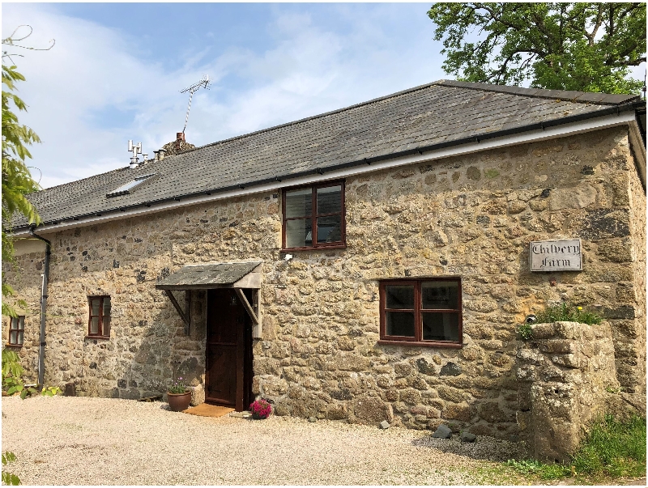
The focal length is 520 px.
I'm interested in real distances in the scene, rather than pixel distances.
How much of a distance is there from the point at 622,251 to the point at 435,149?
276cm

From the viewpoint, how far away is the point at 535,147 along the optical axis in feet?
22.9

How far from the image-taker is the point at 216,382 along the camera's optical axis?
1005 cm

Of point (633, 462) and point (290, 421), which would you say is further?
point (290, 421)

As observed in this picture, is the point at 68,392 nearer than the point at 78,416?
No

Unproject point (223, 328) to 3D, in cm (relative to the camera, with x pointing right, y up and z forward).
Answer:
(-193, -163, 1005)

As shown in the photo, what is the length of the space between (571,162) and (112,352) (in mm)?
9924

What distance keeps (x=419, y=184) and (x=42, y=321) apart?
34.6 ft

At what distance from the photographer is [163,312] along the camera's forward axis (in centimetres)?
1080

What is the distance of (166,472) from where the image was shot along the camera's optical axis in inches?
238

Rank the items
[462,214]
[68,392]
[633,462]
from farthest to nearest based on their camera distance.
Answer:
1. [68,392]
2. [462,214]
3. [633,462]

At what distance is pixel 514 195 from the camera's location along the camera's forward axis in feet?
23.2

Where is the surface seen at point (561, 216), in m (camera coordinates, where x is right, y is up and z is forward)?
(3.07, 0.36, 6.71)

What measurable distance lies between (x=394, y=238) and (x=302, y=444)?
3269 mm

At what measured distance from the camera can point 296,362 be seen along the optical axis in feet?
28.9

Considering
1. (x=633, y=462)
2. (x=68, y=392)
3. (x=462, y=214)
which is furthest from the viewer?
(x=68, y=392)

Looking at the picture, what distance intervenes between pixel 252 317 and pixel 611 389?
5621mm

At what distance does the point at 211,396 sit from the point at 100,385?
3.28m

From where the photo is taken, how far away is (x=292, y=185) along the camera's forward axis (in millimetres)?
9062

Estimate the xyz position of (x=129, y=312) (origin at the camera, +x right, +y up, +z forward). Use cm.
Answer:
(-429, -152, 1145)

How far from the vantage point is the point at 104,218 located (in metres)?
11.8

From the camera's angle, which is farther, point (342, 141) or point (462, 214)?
point (342, 141)

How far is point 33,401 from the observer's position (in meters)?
11.4
